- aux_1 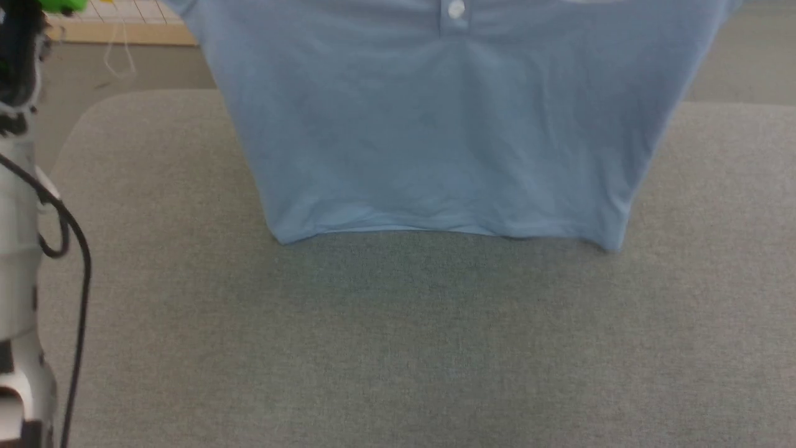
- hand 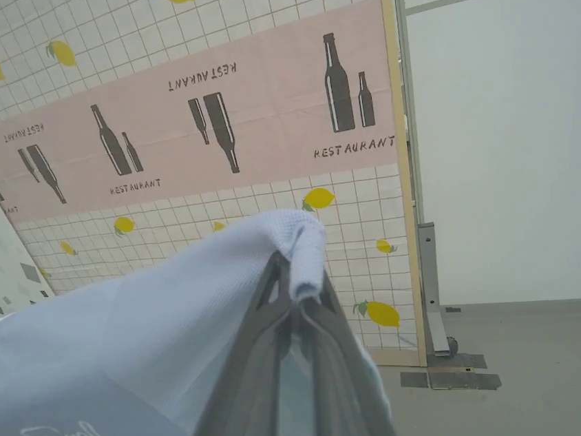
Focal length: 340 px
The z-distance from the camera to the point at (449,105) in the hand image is eighty-two centimetres.
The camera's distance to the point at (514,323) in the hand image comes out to one hundred two centimetres.
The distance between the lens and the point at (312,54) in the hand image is sixty-eight centimetres.
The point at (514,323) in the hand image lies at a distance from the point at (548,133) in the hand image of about fifty-seven centimetres.
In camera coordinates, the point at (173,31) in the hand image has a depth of seventy-two centimetres.
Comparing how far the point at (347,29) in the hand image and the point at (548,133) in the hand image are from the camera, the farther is the point at (548,133) in the hand image.
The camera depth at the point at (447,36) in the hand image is seventy-seven centimetres.
